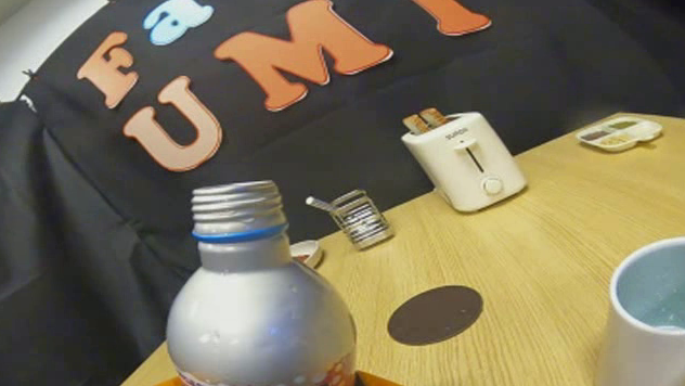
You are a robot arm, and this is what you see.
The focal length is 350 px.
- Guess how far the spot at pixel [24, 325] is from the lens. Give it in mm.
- About 672mm.
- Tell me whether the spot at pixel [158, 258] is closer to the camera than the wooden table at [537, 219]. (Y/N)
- N.
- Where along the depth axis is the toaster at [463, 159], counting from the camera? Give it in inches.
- About 21.8in.
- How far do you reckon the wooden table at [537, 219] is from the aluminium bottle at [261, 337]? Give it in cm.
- About 44.6cm.
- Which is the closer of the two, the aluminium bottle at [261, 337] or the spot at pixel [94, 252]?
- The aluminium bottle at [261, 337].
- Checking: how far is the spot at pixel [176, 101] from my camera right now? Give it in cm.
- About 100.7cm.
